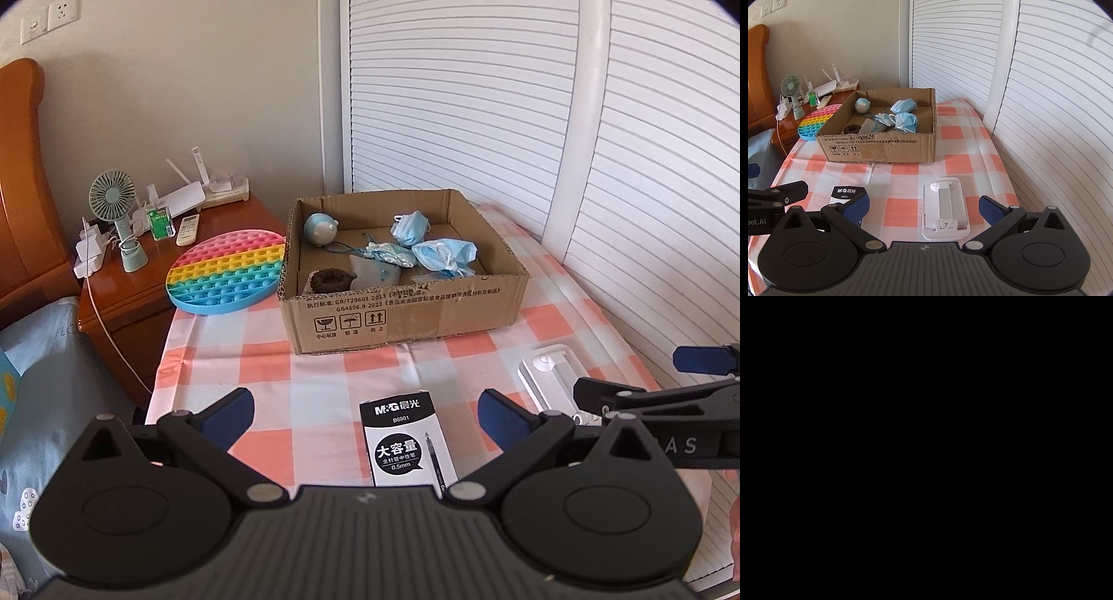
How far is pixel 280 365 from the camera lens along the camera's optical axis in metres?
0.352

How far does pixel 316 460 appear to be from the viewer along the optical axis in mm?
273

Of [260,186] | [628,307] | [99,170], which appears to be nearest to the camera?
[628,307]

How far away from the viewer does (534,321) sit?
0.390 m

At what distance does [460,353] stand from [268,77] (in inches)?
35.85

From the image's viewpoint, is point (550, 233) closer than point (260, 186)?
Yes

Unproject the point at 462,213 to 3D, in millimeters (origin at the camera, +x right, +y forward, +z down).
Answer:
(145, 499, -148)

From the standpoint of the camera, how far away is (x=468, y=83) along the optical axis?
54.7 centimetres

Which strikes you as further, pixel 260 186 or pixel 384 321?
pixel 260 186

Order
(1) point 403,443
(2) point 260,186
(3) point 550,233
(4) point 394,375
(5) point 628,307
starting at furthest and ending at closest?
(2) point 260,186 > (3) point 550,233 > (5) point 628,307 > (4) point 394,375 > (1) point 403,443

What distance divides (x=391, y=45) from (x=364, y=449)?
858 millimetres

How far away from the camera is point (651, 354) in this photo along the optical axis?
405 millimetres

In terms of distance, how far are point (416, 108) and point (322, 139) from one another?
0.402 metres

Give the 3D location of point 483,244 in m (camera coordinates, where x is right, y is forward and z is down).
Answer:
(0.156, 0.437, -0.088)

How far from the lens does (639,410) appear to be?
0.102 metres

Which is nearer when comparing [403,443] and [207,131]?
[403,443]

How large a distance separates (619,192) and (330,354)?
0.457 metres

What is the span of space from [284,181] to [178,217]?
387mm

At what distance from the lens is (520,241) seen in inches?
20.90

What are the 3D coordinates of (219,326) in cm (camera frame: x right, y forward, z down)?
(-17.9, 39.3, 2.1)

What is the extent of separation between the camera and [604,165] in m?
0.378

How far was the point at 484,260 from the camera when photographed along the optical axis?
1.443 feet

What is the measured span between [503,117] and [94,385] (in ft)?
2.984
